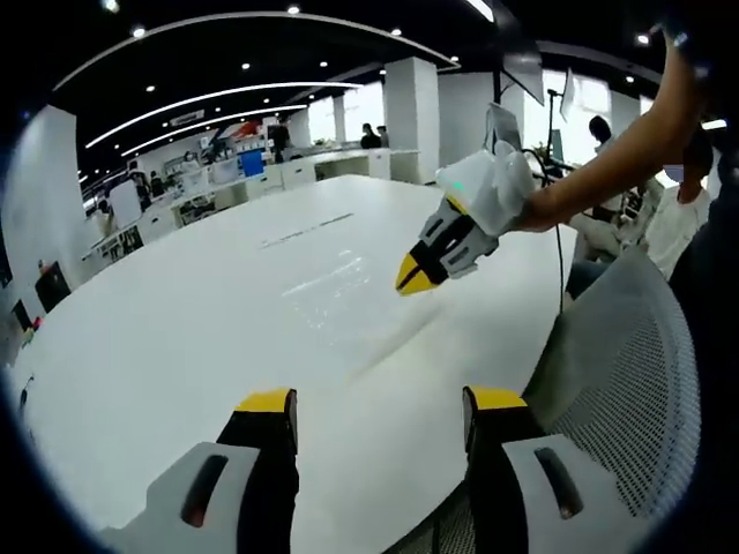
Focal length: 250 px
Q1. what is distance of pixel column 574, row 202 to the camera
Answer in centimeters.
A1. 20.4 cm

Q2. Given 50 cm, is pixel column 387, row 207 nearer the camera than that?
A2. no

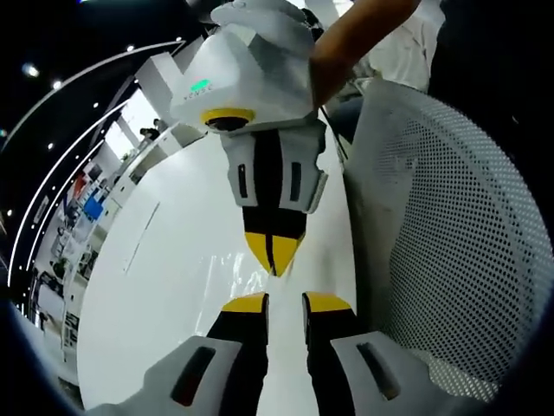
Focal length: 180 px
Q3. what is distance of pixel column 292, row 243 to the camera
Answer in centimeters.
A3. 14.0 cm

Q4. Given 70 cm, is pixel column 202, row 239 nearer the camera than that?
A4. yes

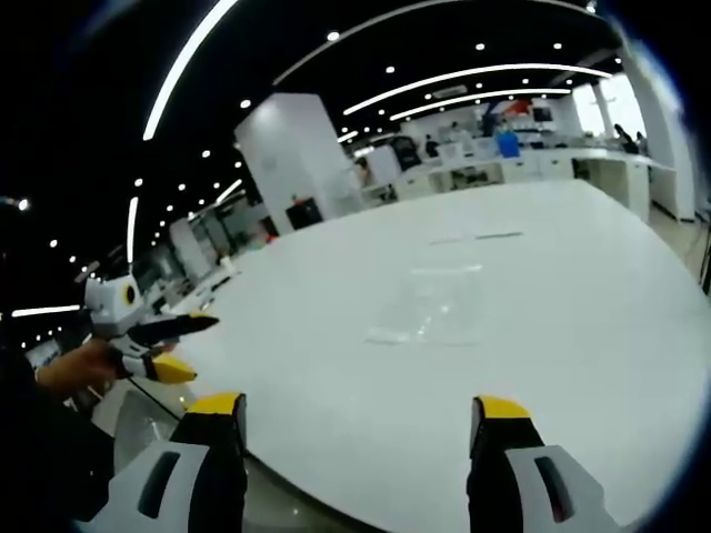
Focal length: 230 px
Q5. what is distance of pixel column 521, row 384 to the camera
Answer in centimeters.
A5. 18.8 cm

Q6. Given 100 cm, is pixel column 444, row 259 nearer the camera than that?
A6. yes

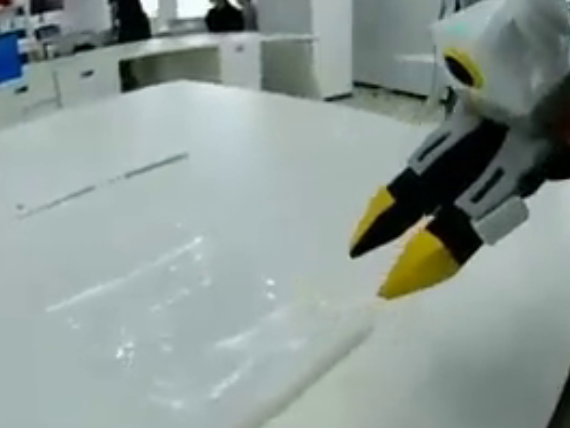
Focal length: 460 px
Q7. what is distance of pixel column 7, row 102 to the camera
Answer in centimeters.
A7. 217.6 cm

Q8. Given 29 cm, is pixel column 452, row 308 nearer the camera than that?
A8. no

